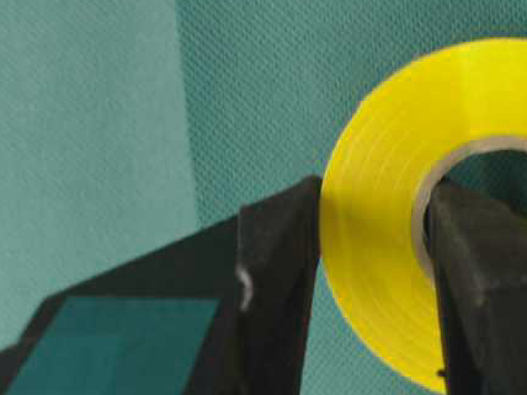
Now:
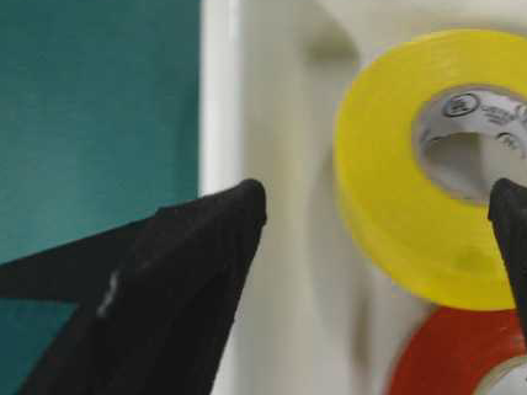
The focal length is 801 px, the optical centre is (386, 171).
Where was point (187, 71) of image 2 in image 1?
out of view
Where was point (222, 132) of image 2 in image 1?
out of view
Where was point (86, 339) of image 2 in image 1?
on the gripper
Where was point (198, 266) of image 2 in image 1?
on the gripper
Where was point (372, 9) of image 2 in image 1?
out of view
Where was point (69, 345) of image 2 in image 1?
on the gripper
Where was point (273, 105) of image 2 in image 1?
out of view
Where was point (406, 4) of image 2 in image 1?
out of view
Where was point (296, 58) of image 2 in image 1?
out of view
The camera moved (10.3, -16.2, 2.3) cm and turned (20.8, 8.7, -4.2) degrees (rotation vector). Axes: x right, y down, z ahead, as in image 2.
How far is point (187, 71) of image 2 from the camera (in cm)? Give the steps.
Match in image 1: out of view, so can't triangulate
Depth by eye ≈ 22.4 cm
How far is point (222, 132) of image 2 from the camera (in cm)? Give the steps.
Match in image 1: out of view, so can't triangulate
Depth by eye ≈ 17.8 cm
